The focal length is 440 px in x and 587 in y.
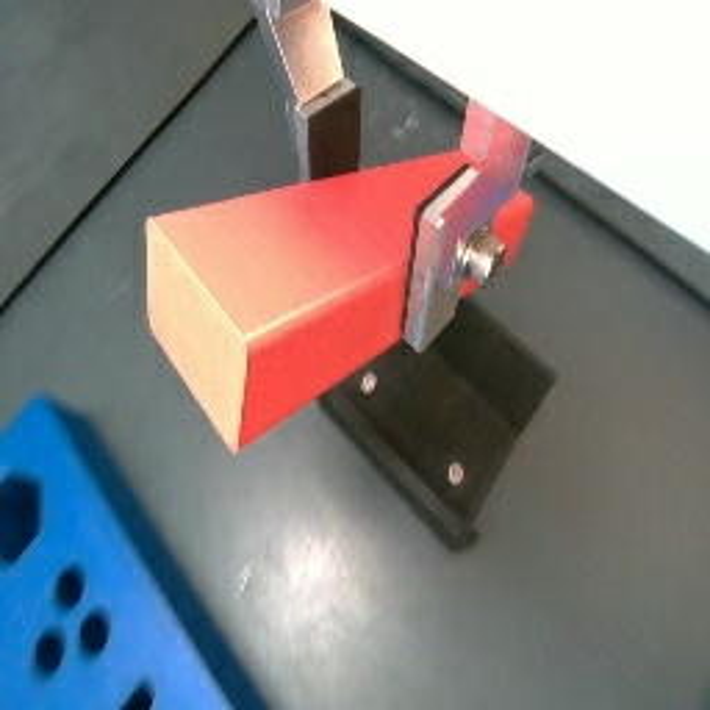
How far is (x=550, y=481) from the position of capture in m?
0.295

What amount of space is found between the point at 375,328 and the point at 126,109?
1.190 feet

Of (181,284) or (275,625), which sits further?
(275,625)

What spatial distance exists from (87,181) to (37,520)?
0.701ft

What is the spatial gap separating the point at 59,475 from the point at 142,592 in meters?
0.081

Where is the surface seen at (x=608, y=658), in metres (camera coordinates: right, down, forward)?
(0.162, 0.139, 0.265)

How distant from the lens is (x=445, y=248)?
0.114 meters

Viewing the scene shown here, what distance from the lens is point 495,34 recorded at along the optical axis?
0.071m

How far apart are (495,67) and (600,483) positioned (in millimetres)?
283

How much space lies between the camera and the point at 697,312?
31.9cm

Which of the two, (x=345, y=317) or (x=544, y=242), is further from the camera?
(x=544, y=242)

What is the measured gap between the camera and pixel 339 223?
130 millimetres

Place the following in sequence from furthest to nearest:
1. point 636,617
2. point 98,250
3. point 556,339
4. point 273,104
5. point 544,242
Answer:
point 273,104
point 98,250
point 544,242
point 556,339
point 636,617

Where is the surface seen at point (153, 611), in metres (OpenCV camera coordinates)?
(-0.110, 0.109, 0.246)

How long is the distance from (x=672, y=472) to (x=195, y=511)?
0.330 m

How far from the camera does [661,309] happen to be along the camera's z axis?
0.322 m

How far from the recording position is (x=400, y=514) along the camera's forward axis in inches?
11.72

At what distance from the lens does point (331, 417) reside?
0.316 metres

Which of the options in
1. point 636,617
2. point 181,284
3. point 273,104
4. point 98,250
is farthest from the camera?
point 273,104

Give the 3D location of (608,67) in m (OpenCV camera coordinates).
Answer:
(0.037, -0.031, 0.061)

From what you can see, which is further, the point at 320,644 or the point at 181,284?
the point at 320,644

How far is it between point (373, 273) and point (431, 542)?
0.211m

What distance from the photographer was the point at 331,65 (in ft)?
0.451
